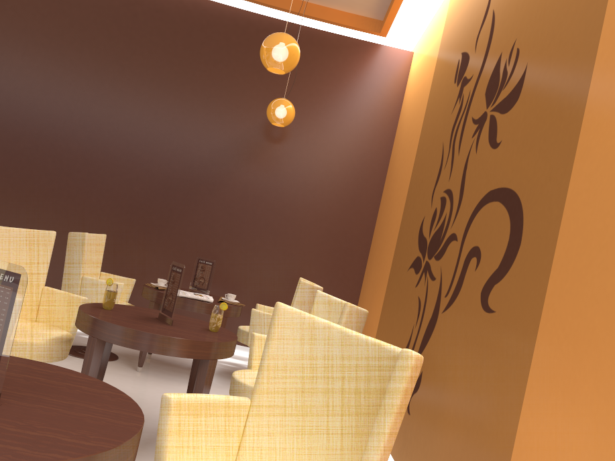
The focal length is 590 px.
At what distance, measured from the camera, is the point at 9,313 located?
142 cm

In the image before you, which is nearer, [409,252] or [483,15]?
[483,15]

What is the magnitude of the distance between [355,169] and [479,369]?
173 inches

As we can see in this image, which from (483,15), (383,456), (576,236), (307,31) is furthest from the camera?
(307,31)

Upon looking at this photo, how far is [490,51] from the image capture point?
362 centimetres

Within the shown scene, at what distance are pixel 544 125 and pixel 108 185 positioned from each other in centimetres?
503

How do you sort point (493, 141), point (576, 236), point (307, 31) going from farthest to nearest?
point (307, 31), point (493, 141), point (576, 236)

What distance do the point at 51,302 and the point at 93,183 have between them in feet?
10.1

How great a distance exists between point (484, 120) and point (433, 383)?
151 cm

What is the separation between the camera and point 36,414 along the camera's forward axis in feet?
4.60

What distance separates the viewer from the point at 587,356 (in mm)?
1775

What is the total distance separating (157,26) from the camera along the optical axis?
21.5 ft

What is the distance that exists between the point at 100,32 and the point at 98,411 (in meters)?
5.78

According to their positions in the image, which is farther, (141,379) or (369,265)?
(369,265)

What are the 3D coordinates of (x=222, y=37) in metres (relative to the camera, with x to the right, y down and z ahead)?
(-0.96, -2.16, 6.69)

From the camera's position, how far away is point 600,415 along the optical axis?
164 centimetres

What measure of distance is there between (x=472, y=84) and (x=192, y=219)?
3.69 meters

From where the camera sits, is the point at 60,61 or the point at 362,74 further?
the point at 362,74

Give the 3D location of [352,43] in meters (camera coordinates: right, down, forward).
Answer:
(0.51, -2.14, 6.85)

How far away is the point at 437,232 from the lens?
3.89 meters

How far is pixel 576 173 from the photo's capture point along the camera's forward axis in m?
2.13

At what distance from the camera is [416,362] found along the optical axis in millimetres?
1501

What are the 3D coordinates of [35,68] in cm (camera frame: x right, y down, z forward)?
(-285, -170, 618)
